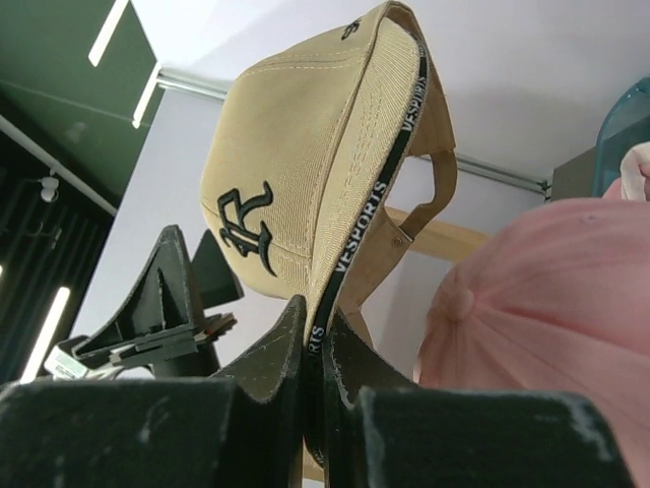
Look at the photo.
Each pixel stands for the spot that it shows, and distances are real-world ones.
How far would I have to move to get from the spot at column 475, row 400 to the spot at column 460, row 64 in a straight line? Answer: ~29.9 inches.
Could you estimate how far the spot at column 21, row 273 is from the camera? Answer: ~88.6 inches.
What depth would a depth sensor at the camera report for the spot at column 573, row 159? Answer: ~33.6 inches.
